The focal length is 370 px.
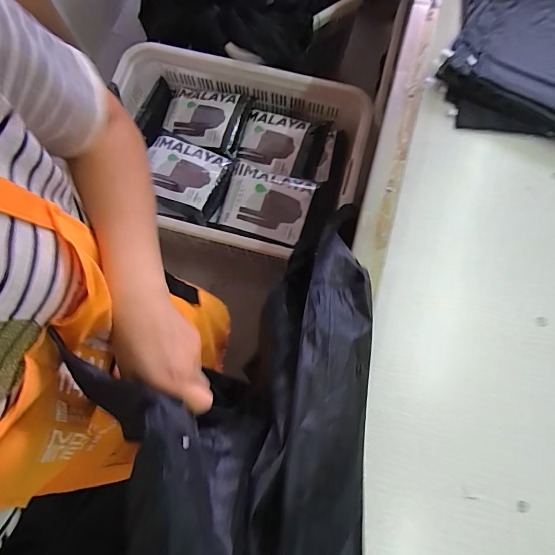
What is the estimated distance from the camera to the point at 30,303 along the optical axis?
0.23 m

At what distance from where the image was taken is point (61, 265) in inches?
9.92

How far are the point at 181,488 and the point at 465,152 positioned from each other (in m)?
0.61

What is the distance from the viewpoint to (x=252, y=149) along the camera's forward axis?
1.18 metres

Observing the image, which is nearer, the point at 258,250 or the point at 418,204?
the point at 418,204

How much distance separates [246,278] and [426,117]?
807mm

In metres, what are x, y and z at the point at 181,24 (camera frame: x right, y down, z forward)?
(-0.332, -0.876, 1.267)

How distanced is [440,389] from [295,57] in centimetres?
104.4

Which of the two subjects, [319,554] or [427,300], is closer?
[319,554]

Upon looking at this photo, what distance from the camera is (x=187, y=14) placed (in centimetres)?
122.3

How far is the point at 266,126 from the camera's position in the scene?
3.878 ft

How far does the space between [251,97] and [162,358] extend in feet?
3.65

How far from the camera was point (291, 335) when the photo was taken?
0.53m

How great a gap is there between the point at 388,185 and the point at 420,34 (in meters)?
0.32

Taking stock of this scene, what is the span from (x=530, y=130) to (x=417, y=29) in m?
0.28

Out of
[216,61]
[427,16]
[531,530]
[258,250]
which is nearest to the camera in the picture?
[531,530]

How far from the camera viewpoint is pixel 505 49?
0.62 m

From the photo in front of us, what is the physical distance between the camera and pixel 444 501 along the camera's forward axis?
1.533 feet

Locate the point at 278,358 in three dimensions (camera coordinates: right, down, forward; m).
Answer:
(0.002, 0.110, 0.500)

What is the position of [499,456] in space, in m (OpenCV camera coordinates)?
(0.292, 0.235, 0.482)

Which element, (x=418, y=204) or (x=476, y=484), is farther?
(x=418, y=204)

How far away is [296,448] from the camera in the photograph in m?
0.37

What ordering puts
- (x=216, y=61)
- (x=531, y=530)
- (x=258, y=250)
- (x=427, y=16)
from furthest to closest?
(x=216, y=61), (x=258, y=250), (x=427, y=16), (x=531, y=530)
